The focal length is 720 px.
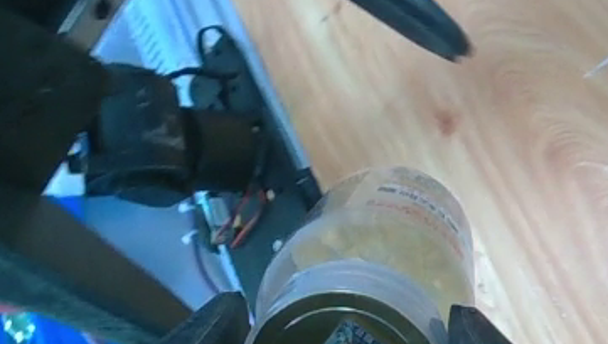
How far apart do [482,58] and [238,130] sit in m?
0.197

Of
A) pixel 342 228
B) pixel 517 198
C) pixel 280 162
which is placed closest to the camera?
pixel 342 228

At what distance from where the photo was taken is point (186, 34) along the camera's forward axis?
0.669m

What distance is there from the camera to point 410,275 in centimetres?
14.2

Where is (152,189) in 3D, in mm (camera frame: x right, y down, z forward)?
(-98, 12, 488)

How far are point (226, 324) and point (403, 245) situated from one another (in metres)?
0.043

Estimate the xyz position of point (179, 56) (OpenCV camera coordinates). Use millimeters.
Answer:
(-110, -103, 677)

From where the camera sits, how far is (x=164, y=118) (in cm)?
48.6

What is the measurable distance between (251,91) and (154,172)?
0.132 metres

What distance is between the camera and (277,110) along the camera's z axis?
1.861 ft

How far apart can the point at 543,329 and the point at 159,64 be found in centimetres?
45.2

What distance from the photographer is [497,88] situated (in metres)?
0.414

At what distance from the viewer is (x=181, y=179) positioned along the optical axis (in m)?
0.497

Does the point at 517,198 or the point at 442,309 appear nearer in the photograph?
the point at 442,309

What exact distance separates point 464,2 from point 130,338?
1.124ft

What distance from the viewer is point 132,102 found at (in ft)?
1.573

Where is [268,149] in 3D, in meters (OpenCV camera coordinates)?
(-0.025, -0.016, 0.557)

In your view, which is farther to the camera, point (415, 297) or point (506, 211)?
point (506, 211)

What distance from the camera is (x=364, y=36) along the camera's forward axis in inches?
19.63

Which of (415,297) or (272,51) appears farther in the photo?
(272,51)

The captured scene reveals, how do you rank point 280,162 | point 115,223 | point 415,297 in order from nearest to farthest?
point 415,297 → point 280,162 → point 115,223

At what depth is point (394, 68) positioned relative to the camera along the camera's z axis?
1.560 ft

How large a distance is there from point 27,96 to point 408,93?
0.318m
